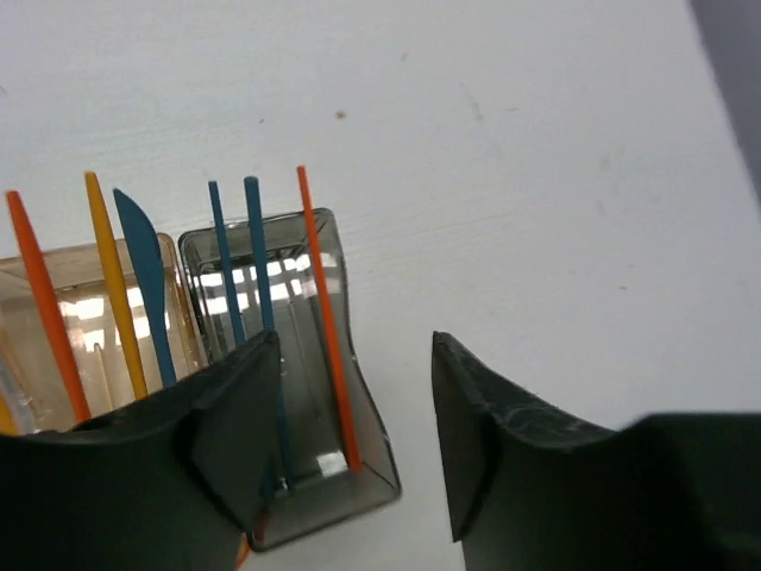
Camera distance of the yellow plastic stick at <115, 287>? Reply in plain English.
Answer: Roughly 0.221 m.
